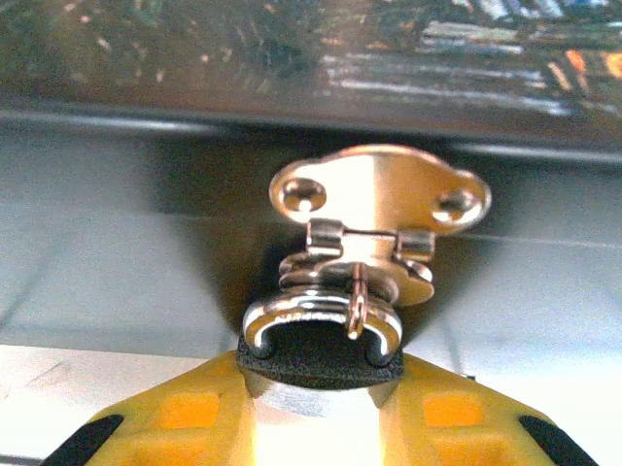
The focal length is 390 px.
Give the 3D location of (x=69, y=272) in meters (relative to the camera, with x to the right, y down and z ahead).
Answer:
(-0.044, 0.007, 0.070)

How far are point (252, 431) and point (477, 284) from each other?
51 mm

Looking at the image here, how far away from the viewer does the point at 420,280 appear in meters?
0.06

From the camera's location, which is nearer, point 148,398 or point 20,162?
point 20,162

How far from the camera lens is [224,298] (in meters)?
0.07

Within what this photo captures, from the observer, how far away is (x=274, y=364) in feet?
0.23

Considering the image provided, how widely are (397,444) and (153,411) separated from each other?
0.04 m

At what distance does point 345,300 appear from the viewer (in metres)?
0.06

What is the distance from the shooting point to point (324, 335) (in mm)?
73

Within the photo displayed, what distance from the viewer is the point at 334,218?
49 mm

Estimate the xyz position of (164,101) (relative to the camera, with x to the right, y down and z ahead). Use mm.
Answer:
(-16, -15, 42)

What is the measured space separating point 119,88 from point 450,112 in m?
0.04

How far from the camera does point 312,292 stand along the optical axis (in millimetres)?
61

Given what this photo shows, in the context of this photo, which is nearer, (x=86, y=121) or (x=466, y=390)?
(x=86, y=121)

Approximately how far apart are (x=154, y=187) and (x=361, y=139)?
0.03 meters

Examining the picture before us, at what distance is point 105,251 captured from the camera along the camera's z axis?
0.06 metres

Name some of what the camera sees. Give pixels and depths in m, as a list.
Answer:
- shiny hasp (379,194): 0.045 m
